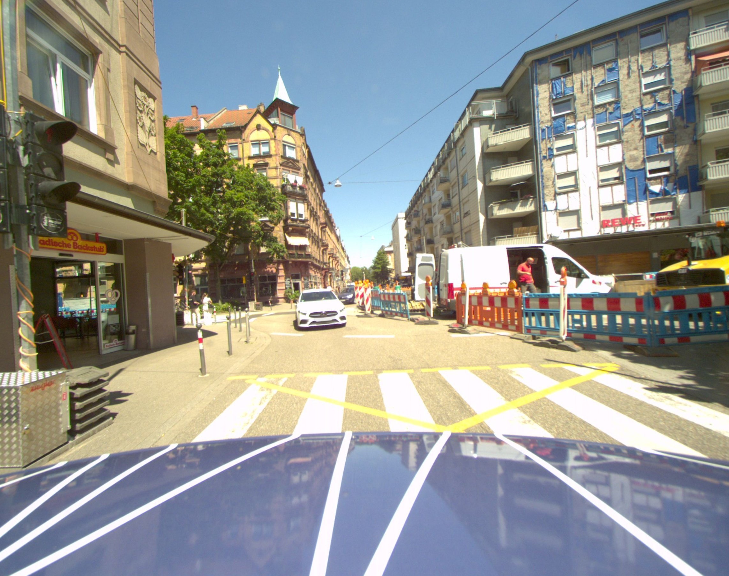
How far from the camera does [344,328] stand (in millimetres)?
10678

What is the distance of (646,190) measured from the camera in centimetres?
1980

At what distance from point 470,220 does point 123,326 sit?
2650 centimetres

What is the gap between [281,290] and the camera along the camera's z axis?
29424 millimetres

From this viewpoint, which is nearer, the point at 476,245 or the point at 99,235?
the point at 99,235

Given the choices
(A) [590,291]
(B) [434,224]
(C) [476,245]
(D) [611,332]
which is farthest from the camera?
(B) [434,224]

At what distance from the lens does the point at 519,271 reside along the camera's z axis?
37.4 feet

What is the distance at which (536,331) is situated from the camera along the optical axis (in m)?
8.74

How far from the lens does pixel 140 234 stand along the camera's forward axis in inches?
241

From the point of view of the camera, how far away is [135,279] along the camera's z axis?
6.86 metres

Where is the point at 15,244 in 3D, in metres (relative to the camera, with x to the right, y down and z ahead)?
(-3.05, -0.38, 2.37)

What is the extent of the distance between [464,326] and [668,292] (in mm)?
5639

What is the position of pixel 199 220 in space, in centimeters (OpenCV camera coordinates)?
(-951, -384, 1622)

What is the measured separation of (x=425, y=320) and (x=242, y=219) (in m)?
16.5

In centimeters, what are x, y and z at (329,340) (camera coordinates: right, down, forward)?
(-108, 158, 874)

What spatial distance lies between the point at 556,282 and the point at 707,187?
17.7 meters

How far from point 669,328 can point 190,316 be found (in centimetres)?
1761

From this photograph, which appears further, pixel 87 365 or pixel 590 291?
pixel 590 291

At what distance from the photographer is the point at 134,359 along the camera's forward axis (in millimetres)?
6815

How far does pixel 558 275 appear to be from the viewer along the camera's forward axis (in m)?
10.0

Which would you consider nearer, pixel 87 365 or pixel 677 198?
pixel 87 365

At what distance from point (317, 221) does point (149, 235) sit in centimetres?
3556

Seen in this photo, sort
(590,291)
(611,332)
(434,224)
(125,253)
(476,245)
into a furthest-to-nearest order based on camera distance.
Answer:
(434,224), (476,245), (590,291), (611,332), (125,253)
